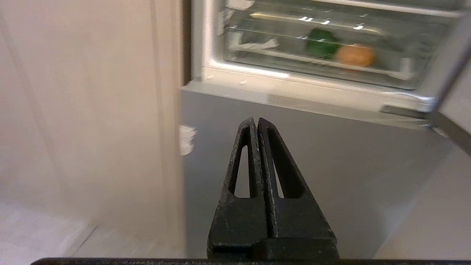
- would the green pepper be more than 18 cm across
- no
